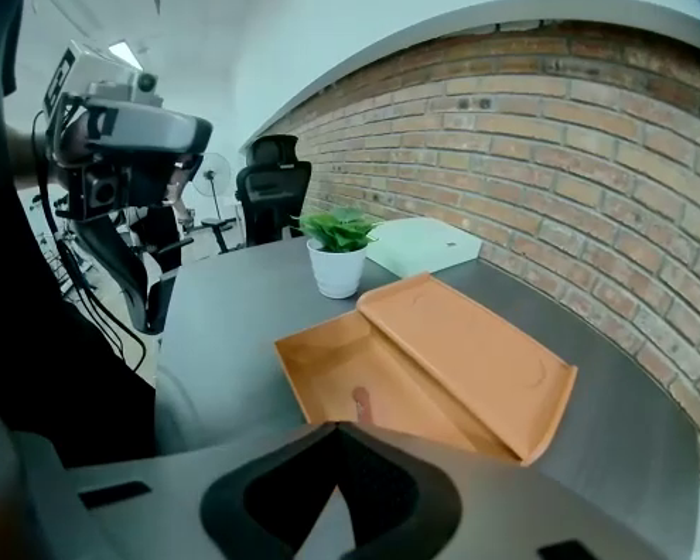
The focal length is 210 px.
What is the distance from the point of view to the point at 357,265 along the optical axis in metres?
0.390

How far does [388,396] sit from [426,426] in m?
0.058

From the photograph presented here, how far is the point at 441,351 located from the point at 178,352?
39.2 centimetres

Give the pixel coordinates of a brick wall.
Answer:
(588,135)

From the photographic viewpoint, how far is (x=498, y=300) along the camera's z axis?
448mm

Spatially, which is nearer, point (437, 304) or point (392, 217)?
point (437, 304)

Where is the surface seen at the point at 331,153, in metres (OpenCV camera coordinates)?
(-0.104, -0.783, 1.245)

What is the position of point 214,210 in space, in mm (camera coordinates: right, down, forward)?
(-2449, -1355, 3467)

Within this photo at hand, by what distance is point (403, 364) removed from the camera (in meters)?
0.261

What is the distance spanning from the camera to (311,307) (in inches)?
15.67

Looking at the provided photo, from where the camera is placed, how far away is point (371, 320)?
0.898ft

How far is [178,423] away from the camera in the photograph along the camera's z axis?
0.588ft

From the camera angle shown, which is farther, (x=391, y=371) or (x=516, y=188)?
(x=516, y=188)

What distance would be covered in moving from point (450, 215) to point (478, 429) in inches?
27.32

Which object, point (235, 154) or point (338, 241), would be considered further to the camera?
point (235, 154)

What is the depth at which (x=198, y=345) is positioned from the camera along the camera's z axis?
294mm

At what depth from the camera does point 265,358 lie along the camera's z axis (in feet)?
0.936

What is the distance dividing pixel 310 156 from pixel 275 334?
1.541 metres
